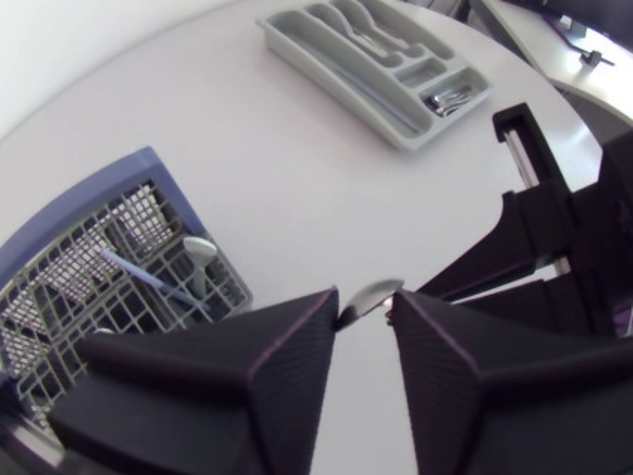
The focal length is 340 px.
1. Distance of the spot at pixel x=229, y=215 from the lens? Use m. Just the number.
0.387
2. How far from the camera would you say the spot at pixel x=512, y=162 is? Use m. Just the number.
0.477
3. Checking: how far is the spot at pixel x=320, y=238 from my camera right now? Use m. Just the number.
0.385
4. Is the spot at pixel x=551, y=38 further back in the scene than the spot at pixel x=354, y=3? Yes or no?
yes
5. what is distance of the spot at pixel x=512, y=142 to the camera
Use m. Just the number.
0.143
